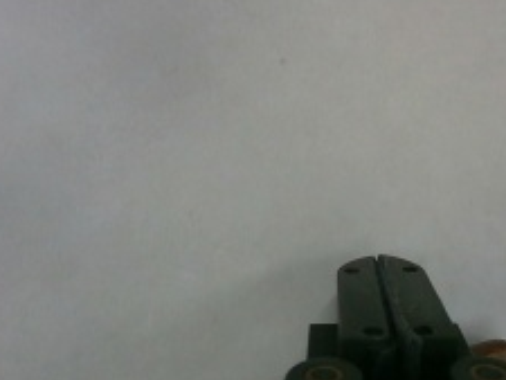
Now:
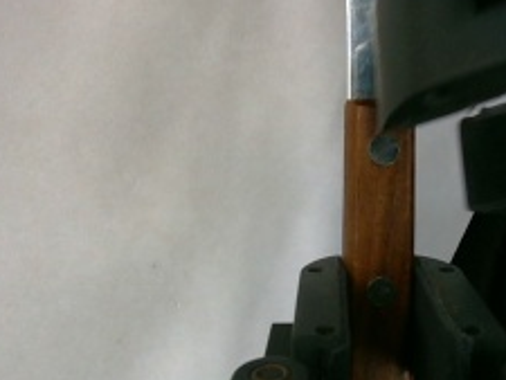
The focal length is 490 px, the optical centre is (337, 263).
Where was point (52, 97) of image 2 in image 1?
[375, 45]
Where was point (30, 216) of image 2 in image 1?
[295, 160]
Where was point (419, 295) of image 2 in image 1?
on the gripper
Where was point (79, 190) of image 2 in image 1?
[362, 151]
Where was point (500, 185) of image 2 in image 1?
moved
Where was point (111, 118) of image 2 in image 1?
[426, 88]
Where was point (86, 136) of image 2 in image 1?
[393, 97]
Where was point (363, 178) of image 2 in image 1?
moved
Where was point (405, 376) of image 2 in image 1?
moved
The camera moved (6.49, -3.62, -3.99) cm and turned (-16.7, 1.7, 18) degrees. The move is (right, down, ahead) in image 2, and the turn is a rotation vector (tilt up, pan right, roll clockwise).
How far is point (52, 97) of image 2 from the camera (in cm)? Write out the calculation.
Match in image 1: (375, 45)
Lens distortion: small
Without the rotation = (375, 45) rotated by (16.7, -1.7, -18) degrees = (258, -155)
Shift in y = -155 - 97 = -252 px
Pixels from centre = -155 - 263 = -418 px
Depth = (focal length × move down - pixels from centre × move ahead) / shift = (490 × (-3.62) - (-418) × (-3.99)) / (-252) = (-1773.8 - 1667.82) / (-252) = -3441.62 / (-252) = 13.7 cm
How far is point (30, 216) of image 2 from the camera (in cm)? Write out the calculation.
Match in image 1: (295, 160)
Lens distortion: small
Without the rotation = (295, 160) rotated by (16.7, -1.7, -18) degrees = (218, 22)
Shift in y = 22 - 216 = -194 px
Pixels from centre = 22 - 263 = -241 px
Depth = (focal length × move down - pixels from centre × move ahead) / shift = (490 × (-3.62) - (-241) × (-3.99)) / (-194) = (-1773.8 - 961.59) / (-194) = -2735.39 / (-194) = 14.1 cm
